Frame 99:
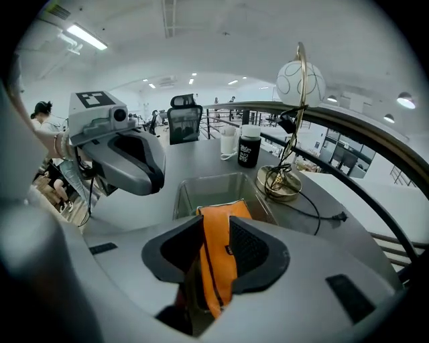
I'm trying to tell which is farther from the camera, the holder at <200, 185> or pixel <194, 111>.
Pixel <194, 111>
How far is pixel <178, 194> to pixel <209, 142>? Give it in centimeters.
Roughly 52.0 cm
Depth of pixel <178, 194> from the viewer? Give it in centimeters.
Roughly 16.5 cm
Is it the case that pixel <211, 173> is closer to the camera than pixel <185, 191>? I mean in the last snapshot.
No
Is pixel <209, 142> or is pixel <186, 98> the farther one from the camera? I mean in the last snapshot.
Pixel <186, 98>
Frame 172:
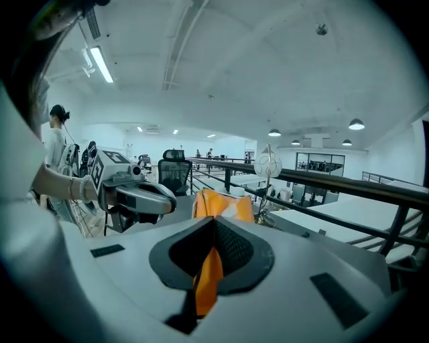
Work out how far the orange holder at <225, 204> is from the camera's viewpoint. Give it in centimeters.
Roughly 12.4 cm
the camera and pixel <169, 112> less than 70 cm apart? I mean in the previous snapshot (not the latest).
No
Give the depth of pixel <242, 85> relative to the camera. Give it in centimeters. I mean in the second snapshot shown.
Roughly 247.0 cm
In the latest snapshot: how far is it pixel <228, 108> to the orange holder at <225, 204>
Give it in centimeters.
Roughly 410.8 cm
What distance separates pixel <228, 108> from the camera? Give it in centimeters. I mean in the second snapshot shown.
Roughly 345.8 cm
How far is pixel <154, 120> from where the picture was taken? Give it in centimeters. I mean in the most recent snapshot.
Roughly 327.9 cm
